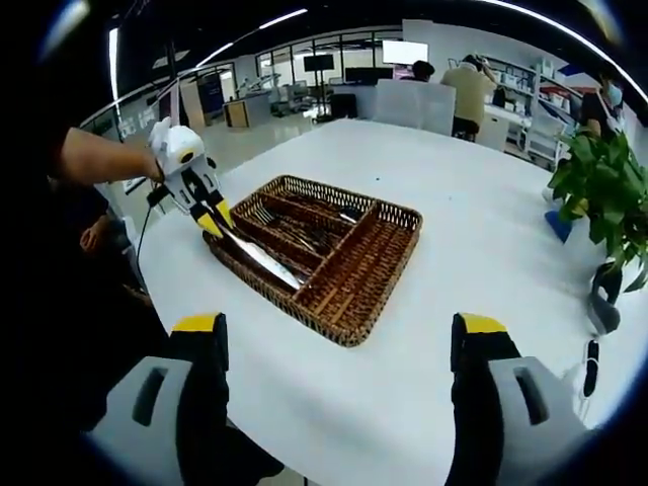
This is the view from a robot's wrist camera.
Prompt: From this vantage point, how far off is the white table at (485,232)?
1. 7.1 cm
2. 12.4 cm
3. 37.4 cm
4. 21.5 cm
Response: 3. 37.4 cm

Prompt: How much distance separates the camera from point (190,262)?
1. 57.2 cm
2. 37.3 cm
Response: 2. 37.3 cm

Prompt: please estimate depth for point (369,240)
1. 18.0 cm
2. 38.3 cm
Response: 2. 38.3 cm

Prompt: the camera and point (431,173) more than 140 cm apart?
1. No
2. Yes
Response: 1. No

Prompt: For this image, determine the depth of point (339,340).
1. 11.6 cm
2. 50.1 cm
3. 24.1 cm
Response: 3. 24.1 cm

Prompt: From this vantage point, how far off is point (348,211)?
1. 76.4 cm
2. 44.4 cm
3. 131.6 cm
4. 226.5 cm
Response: 2. 44.4 cm

